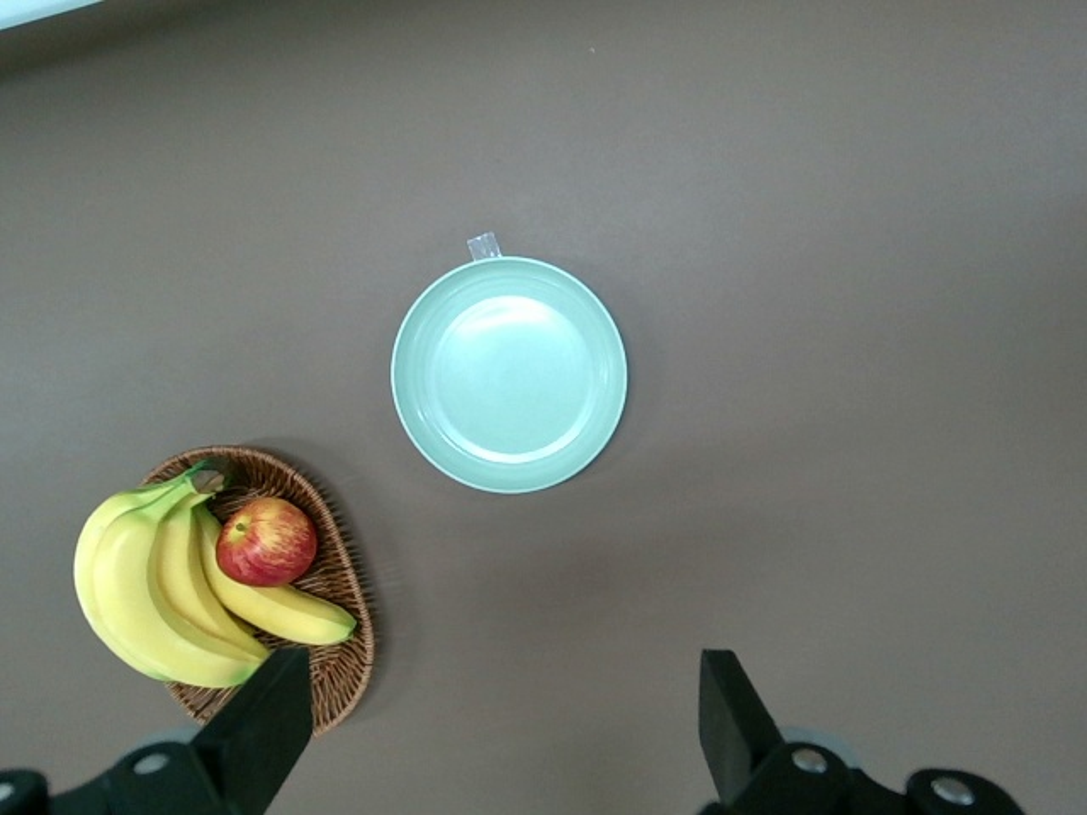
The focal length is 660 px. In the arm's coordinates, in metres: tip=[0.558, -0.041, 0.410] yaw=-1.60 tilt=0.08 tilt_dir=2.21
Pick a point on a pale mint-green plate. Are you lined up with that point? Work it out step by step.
Pale mint-green plate: at (506, 352)
Where the gripper would land: (568, 421)
Error right in the picture ≈ -0.052 m
Error up in the picture ≈ 0.060 m
Picture right, in the arm's axes = (cos(yaw), sin(yaw)) = (cos(-1.60), sin(-1.60)) = (-0.029, -1.000)
Picture up, in the arm's axes = (-sin(yaw), cos(yaw)) = (1.000, -0.029)
Move = error right * picture right + error up * picture up = -0.052 * (-0.029, -1.000) + 0.060 * (1.000, -0.029) = (0.062, 0.050) m
Target = tip + move = (0.558, -0.041) + (0.062, 0.050) = (0.620, 0.009) m
Distance to move = sqrt(0.062^2 + 0.050^2) = 0.080 m
Lined up (within 0.02 m)? 0.080 >= 0.02, so no
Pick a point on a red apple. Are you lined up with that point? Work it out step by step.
Red apple: at (265, 547)
Where the gripper would land: (568, 421)
Error right in the picture ≈ -0.242 m
Error up in the picture ≈ -0.091 m
Picture right, in the arm's axes = (cos(yaw), sin(yaw)) = (cos(-1.60), sin(-1.60)) = (-0.029, -1.000)
Picture up, in the arm's axes = (-sin(yaw), cos(yaw)) = (1.000, -0.029)
Move = error right * picture right + error up * picture up = -0.242 * (-0.029, -1.000) + (-0.091) * (1.000, -0.029) = (-0.084, 0.245) m
Target = tip + move = (0.558, -0.041) + (-0.084, 0.245) = (0.474, 0.204) m
Distance to move = sqrt((-0.084)^2 + 0.245^2) = 0.259 m
Lined up (within 0.02 m)? 0.259 >= 0.02, so no
